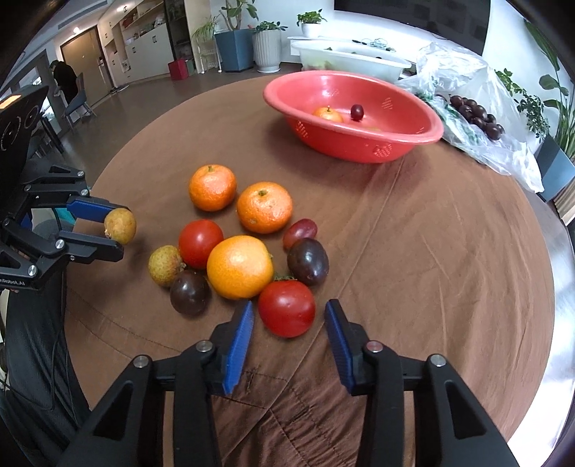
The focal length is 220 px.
Compared with the round red tomato near (286, 304), the red bowl near (398, 122) sits to the right in the photo.
the depth move for the red bowl near (398, 122) to reach the round red tomato near (286, 304), relative to the camera, is closer
In this shot, the vertical image direction of the red bowl near (398, 122) with respect to the round red tomato near (286, 304) is up.
